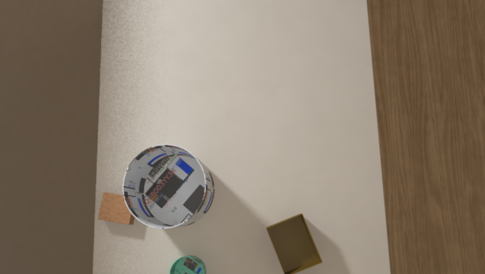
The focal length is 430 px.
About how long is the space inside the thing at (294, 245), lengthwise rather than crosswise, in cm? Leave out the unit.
10.6
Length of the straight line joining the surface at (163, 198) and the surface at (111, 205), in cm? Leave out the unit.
11.9
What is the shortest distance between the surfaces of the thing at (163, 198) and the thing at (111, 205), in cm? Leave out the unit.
1.2
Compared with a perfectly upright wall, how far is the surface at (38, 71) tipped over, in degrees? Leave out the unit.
0
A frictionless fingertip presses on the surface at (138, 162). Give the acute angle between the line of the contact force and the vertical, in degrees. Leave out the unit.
90
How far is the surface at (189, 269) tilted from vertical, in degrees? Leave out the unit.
90
